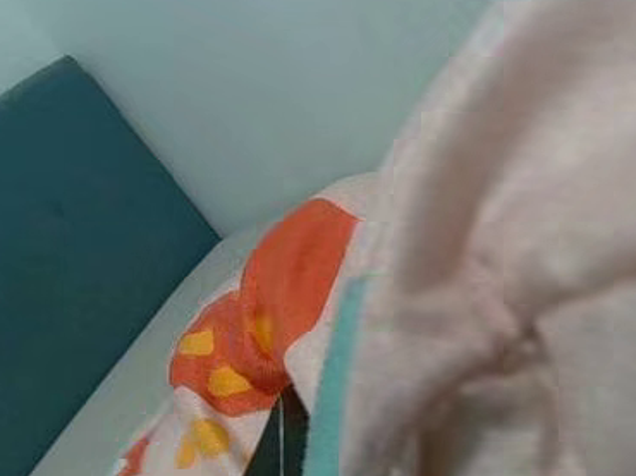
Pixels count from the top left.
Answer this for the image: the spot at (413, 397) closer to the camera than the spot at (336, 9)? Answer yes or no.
Yes.

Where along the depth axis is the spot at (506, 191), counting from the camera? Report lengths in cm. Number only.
6.6

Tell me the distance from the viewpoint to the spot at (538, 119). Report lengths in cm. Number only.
6.6

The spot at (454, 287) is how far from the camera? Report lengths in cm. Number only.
6.5

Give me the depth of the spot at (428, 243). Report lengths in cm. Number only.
6.5

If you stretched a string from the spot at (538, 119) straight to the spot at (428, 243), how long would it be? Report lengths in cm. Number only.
1.5

